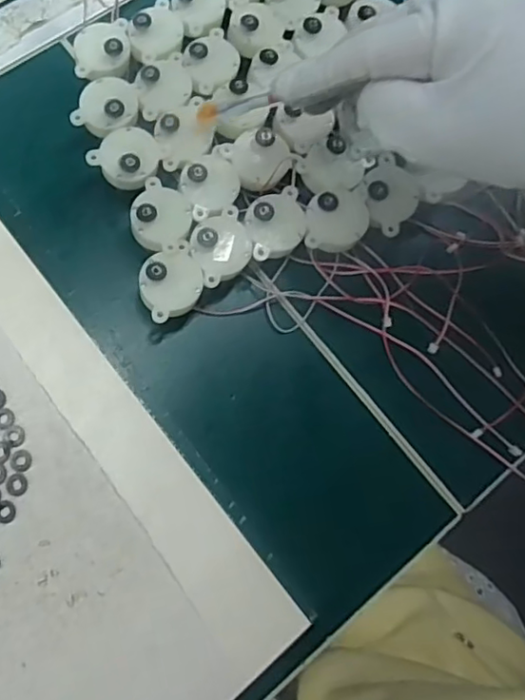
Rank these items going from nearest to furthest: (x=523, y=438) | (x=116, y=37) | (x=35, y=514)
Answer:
(x=35, y=514), (x=116, y=37), (x=523, y=438)

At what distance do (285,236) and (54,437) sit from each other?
0.158 meters

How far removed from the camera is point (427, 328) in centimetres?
34.5

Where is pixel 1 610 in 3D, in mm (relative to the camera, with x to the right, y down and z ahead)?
(-123, 119, 266)

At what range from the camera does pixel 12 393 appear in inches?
11.24

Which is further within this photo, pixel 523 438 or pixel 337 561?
pixel 523 438

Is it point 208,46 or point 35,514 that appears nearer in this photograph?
point 35,514

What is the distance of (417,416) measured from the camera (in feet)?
1.105

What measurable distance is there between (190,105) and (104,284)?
0.111m

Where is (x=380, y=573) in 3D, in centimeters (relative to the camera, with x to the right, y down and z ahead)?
(5.1, 10.6, 31.8)

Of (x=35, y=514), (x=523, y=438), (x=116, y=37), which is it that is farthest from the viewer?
(x=523, y=438)

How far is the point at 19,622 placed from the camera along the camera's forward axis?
10.47 inches

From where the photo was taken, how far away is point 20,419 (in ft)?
0.930

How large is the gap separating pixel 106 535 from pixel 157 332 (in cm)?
10.4

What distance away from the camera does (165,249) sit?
0.971 feet

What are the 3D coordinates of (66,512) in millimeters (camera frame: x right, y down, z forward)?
(-98, 77, 281)

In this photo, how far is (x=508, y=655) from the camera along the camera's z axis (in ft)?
1.461

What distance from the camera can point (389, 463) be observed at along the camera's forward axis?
330mm

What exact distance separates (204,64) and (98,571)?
274 millimetres

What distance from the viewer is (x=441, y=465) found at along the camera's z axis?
0.335 metres

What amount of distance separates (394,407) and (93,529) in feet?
0.548

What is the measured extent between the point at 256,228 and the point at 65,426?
0.142m
